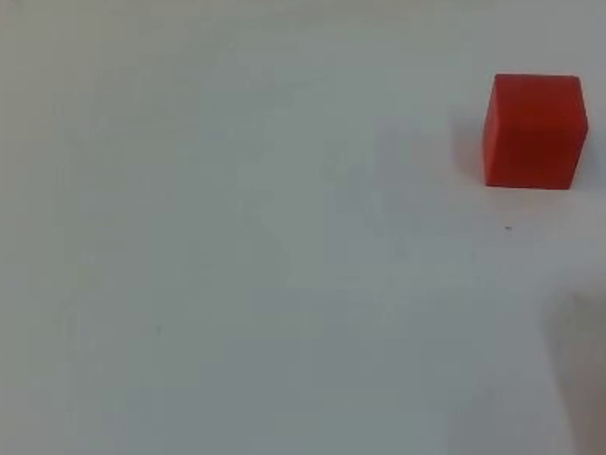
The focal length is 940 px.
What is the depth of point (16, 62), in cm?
68.4
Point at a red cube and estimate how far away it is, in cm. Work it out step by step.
Location: (535, 131)
Edge pixels: (532, 186), (537, 75)
Apparent span = √((537 − 532)² + (186 − 75)²) = 111 px
Physical span ≈ 6.5 cm
Depth = focal length × physical span ÷ apparent span = 940 × 6.5 ÷ 111 = 55.0 cm
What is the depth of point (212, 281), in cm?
53.7
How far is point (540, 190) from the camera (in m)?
0.573
